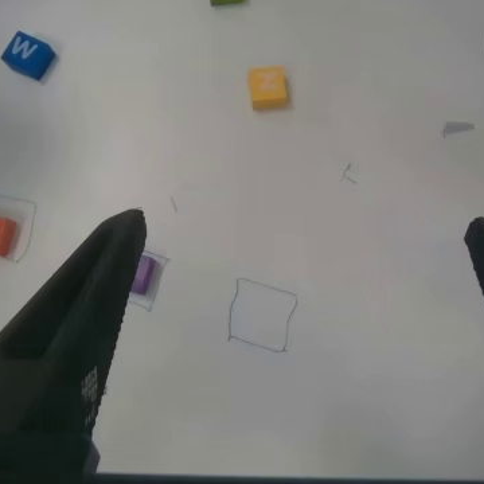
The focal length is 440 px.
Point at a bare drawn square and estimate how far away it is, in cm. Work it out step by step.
Pixel: (264, 307)
Edge pixels: (253, 345), (268, 286)
Size in pixels = √((268 - 253)² + (345 - 286)²) = 61 px
True size ≈ 4.8 cm
Distance from the camera = focal length × true size / size in pixels = 440 × 4.8 / 61 = 34.6 cm
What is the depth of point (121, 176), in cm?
36.2
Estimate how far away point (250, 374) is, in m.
0.341
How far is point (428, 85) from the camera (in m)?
0.385
